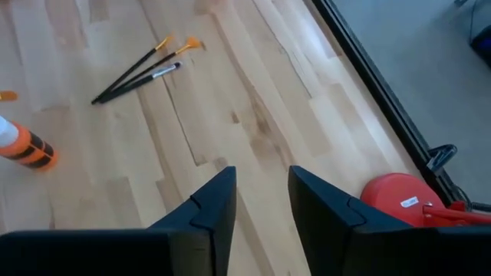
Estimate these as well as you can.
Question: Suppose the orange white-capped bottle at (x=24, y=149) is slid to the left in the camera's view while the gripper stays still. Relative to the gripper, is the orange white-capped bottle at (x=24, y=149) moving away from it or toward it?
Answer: Away from it.

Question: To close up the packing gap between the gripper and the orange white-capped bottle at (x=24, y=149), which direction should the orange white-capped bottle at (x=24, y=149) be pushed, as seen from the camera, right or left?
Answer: Right.

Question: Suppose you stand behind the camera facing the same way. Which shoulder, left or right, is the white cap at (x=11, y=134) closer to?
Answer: Left.

